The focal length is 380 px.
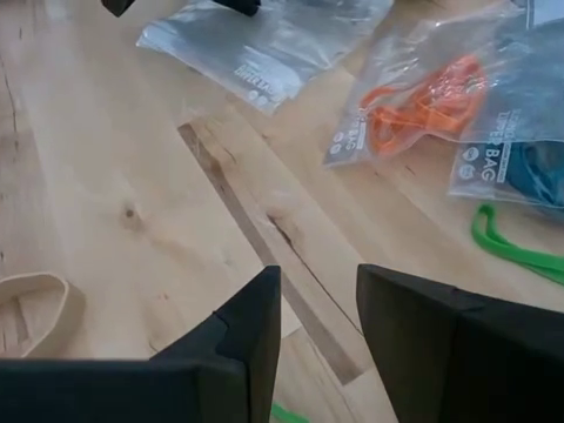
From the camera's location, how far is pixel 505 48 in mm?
242

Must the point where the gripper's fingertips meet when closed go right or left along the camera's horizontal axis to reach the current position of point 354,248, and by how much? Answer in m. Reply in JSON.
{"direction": "right", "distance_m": 0.026}

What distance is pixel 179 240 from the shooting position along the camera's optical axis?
0.209m

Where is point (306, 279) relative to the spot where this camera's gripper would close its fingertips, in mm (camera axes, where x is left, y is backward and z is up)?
(-1, -79, -14)

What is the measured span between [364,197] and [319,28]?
0.614 feet

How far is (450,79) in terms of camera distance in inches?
9.34

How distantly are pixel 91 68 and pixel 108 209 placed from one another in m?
0.162

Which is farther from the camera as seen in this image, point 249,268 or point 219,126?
point 219,126

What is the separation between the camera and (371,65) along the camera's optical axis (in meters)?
0.289

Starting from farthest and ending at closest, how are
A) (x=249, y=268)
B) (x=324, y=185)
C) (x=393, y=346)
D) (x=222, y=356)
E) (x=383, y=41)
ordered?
(x=383, y=41) → (x=324, y=185) → (x=249, y=268) → (x=393, y=346) → (x=222, y=356)

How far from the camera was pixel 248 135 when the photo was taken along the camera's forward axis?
0.254 meters

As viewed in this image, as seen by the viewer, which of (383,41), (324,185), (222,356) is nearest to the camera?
(222,356)

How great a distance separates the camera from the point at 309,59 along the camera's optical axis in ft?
0.987

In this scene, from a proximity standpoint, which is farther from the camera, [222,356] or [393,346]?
[393,346]

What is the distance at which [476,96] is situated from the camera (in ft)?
0.708

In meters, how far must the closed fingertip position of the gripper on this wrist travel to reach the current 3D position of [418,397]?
0.045

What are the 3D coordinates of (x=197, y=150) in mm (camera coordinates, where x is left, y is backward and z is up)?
(55, -250, 40)

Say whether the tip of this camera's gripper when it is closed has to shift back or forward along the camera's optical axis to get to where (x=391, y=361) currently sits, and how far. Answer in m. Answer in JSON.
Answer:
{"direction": "back", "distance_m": 0.028}

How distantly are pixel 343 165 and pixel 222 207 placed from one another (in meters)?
0.077

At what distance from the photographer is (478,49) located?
0.876 ft

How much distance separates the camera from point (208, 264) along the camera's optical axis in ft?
0.648

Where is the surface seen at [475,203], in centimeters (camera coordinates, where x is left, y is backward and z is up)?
(-10.4, -20.4, 0.4)

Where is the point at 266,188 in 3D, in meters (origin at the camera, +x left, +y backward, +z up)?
(0.009, -0.225, 0.014)

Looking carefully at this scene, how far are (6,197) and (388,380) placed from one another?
0.841ft

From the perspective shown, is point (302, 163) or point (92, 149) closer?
point (302, 163)

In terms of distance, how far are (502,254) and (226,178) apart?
0.156 metres

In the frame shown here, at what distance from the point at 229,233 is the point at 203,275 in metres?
0.028
